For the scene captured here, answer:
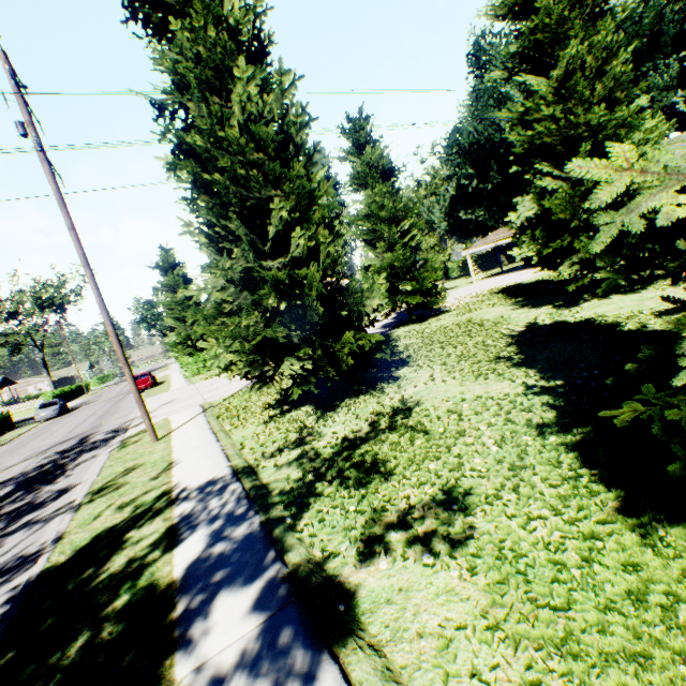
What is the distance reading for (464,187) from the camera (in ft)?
148

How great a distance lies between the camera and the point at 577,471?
3951mm

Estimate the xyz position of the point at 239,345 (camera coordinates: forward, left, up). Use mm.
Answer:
(7914, 2387, -62)

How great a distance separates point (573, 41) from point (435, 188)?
51998mm

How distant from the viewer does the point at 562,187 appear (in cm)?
1092

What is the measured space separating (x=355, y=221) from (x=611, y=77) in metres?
11.7

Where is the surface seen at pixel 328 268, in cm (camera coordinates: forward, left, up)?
(884, 37, 192)

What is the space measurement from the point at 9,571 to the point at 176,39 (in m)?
10.9

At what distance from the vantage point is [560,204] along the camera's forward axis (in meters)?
11.0

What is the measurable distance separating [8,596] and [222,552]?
3.69 metres

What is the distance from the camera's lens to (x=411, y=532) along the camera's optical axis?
3.89m

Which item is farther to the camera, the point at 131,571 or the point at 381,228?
the point at 381,228

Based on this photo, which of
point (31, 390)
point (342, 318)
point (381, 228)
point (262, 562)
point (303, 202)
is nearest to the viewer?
point (262, 562)

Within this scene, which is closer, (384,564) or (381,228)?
(384,564)

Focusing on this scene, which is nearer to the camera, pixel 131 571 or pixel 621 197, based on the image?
pixel 131 571

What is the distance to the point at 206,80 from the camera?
7.84 m

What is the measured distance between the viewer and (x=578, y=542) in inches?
120

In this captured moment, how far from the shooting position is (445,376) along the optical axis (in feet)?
29.5

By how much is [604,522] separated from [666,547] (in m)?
0.44

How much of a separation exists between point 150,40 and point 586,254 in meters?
13.6

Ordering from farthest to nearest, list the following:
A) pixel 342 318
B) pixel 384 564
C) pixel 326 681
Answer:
pixel 342 318 > pixel 384 564 > pixel 326 681

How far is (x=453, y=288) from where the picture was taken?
39281 millimetres

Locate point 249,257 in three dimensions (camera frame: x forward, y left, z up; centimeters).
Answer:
(734, 201, 182)
